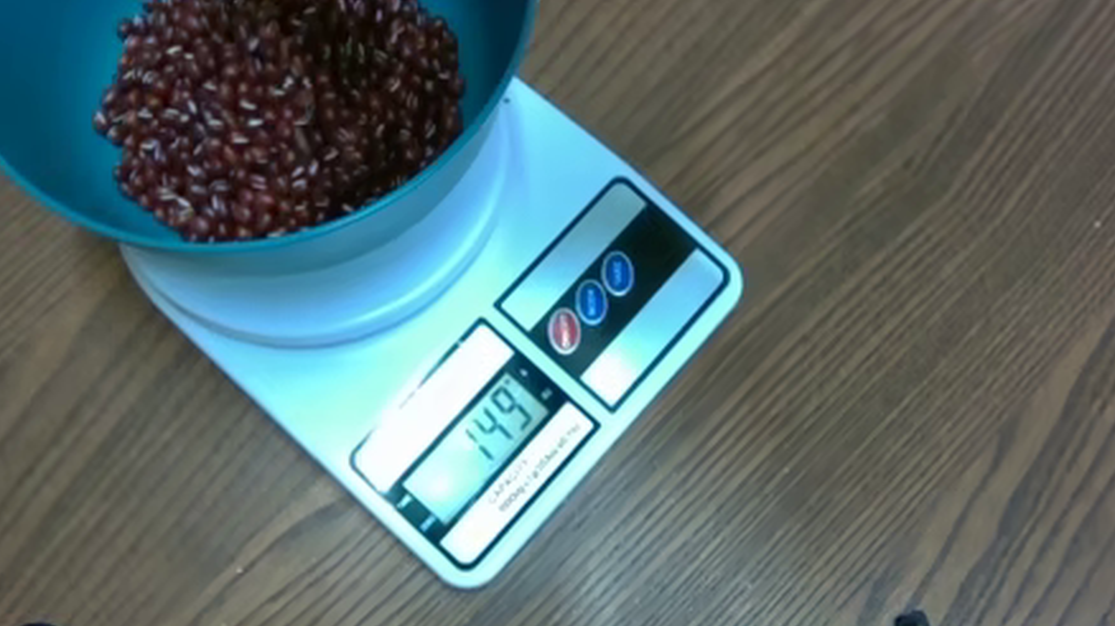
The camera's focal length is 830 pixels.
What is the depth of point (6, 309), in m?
0.31
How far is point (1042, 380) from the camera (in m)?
0.30
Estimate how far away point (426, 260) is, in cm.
27.4
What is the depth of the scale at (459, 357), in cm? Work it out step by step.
Actual size ≈ 15.0 cm
Edges: (291, 432), (581, 129)
Size in pixels = √((581 - 291)² + (432 - 129)²) = 419 px
Depth = focal length × actual size / size in pixels = 830 × 15.0 / 419 = 29.7 cm
